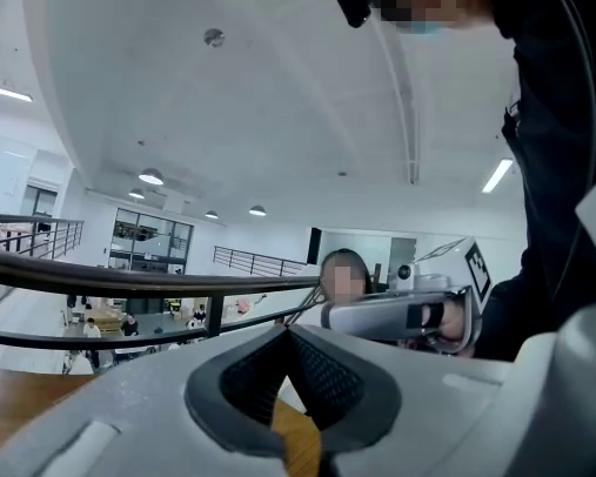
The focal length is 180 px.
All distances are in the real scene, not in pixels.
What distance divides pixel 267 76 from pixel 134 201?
21.538 feet

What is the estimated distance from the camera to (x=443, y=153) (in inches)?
112.99

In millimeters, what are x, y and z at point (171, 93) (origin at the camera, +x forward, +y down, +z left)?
(2163, -2583, 2196)

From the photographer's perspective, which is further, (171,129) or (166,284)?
(171,129)

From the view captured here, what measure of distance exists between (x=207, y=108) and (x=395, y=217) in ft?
16.521

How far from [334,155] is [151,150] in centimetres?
500.6

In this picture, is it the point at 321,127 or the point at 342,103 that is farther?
the point at 321,127

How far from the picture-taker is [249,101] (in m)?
2.591

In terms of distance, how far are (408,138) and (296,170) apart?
305.1cm

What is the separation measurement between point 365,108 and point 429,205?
3.007 metres

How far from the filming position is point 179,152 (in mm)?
4118

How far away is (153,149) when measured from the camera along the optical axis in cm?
376.5

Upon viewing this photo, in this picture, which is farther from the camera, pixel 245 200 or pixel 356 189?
pixel 245 200

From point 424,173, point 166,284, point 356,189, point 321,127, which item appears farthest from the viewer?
point 356,189

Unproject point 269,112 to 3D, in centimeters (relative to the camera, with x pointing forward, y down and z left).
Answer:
(283.7, -232.8, 49.4)

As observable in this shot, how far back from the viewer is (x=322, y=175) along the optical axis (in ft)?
16.572

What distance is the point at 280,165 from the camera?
470.0cm

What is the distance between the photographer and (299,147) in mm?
3845

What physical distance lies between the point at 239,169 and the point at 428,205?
5433 millimetres

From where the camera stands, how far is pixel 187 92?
2.244 meters

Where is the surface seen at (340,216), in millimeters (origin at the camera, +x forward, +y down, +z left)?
(5226, -651, -1266)

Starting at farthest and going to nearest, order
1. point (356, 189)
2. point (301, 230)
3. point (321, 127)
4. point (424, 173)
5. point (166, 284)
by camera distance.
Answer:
1. point (301, 230)
2. point (356, 189)
3. point (424, 173)
4. point (321, 127)
5. point (166, 284)

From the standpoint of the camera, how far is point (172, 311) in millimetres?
6733
